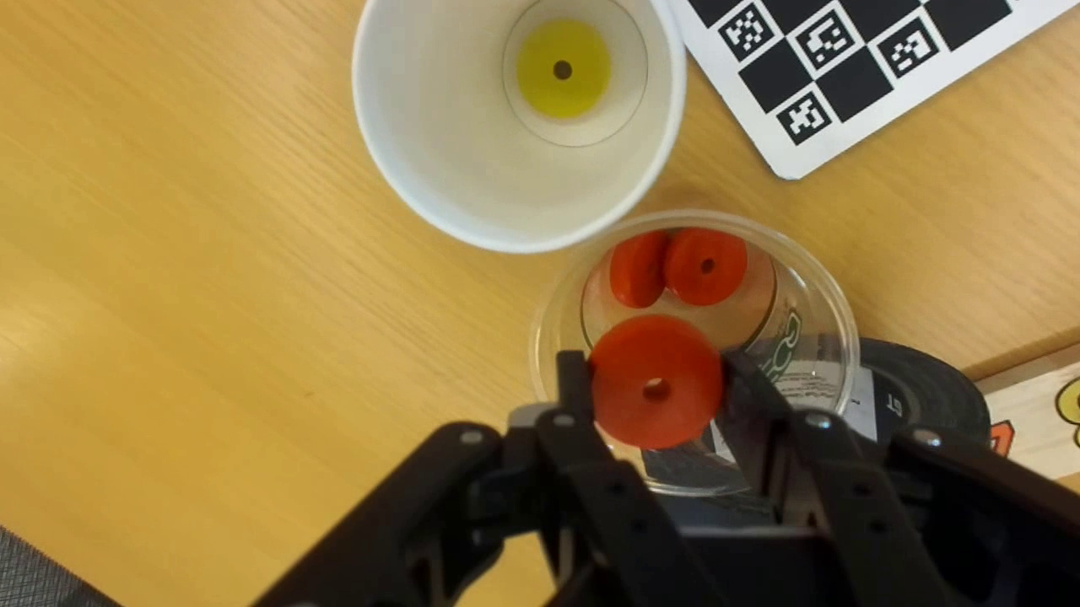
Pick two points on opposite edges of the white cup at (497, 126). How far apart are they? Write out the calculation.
Physical span ≈ 8.7 cm
Opposite edges: (360, 126), (678, 126)
Span in the image = 678 - 360 = 318 px
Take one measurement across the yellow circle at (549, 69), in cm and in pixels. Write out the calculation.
Physical span ≈ 3.8 cm
Opposite edges: (516, 69), (610, 69)
Span in the image = 610 - 516 = 94 px
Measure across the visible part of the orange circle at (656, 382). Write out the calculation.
Physical span ≈ 3.6 cm
Opposite edges: (651, 315), (662, 447)
Span in the image = √((662 - 651)² + (447 - 315)²) = 132 px
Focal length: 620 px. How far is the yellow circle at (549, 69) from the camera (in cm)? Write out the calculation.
Distance = focal length · physical span / span in the image = 620 · 3.8 / 94 = 25.1 cm
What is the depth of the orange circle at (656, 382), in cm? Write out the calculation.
Distance = focal length · physical span / span in the image = 620 · 3.6 / 132 = 16.9 cm
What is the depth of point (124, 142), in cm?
32.3
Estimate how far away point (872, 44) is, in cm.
22.4
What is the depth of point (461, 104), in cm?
22.5
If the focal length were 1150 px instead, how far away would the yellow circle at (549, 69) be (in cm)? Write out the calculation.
Distance = focal length · physical span / span in the image = 1150 · 3.8 / 94 = 46.5 cm
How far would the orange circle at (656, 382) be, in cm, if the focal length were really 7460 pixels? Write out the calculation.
Distance = focal length · physical span / span in the image = 7460 · 3.6 / 132 = 203.5 cm
